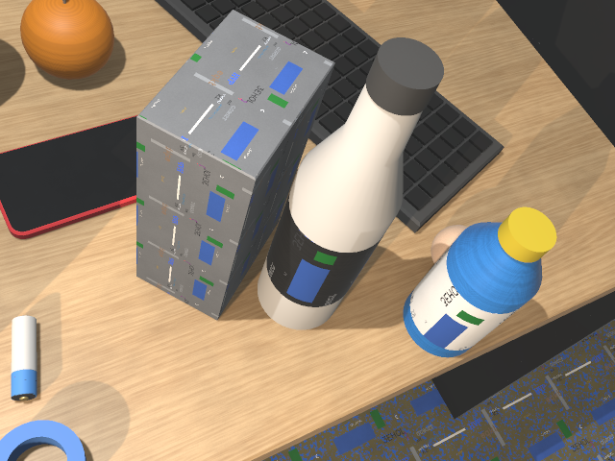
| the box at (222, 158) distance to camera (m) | 0.303 |
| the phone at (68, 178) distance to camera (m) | 0.466 |
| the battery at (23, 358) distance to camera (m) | 0.390 |
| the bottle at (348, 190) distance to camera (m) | 0.324 |
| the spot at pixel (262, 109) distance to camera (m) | 0.324 |
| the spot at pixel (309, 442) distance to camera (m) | 1.077 |
